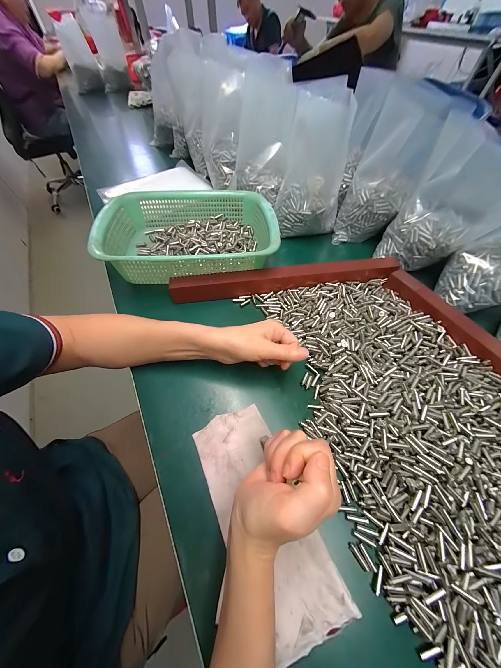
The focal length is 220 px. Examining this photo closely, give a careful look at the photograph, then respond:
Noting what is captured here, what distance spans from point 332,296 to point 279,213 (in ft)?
0.720

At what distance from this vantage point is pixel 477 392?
28.2 centimetres

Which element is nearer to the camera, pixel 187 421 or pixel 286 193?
pixel 187 421

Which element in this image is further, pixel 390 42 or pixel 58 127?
pixel 58 127

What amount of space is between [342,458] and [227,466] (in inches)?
5.11

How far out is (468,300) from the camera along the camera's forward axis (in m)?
0.345

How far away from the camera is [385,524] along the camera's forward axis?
22.0cm

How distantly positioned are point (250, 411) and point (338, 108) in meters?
0.468

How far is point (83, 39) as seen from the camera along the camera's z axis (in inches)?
35.84

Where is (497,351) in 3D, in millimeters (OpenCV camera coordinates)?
(341, 25, 306)

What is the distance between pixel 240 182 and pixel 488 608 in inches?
26.03

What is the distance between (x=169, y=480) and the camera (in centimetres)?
24.2

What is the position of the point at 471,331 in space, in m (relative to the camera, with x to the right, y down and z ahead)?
(0.319, -0.003, 0.320)

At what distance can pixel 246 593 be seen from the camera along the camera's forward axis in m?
0.145

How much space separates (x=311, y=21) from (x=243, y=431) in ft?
4.969

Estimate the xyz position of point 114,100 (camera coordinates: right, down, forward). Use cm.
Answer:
(-63.8, -109.4, 103.7)

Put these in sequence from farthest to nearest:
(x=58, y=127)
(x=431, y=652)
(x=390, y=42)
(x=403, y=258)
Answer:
(x=58, y=127), (x=390, y=42), (x=403, y=258), (x=431, y=652)

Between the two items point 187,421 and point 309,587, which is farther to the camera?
point 187,421

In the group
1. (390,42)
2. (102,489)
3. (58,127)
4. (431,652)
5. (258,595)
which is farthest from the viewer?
(58,127)

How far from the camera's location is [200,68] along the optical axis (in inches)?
19.43

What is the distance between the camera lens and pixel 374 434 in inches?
9.90

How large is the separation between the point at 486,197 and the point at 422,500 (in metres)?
0.415

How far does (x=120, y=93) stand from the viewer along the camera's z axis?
1.136 meters
